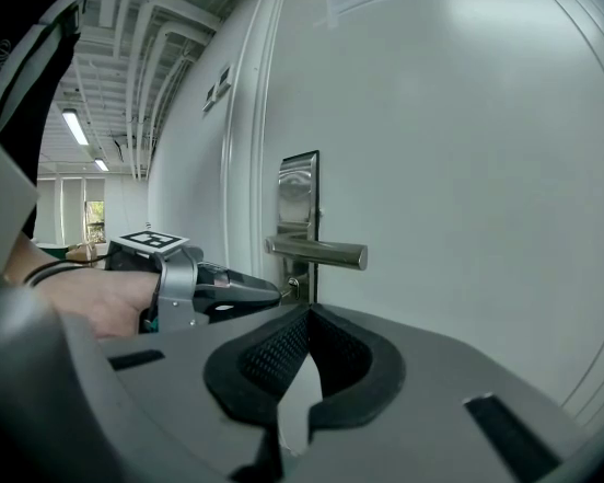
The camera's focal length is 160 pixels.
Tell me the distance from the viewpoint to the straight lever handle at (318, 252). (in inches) It's roughly 5.9 in from the lens.
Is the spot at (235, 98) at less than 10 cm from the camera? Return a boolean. false
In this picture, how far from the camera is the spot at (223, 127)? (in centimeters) I'd say 36.7 cm.
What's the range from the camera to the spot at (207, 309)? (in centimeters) Around 14.8 cm.
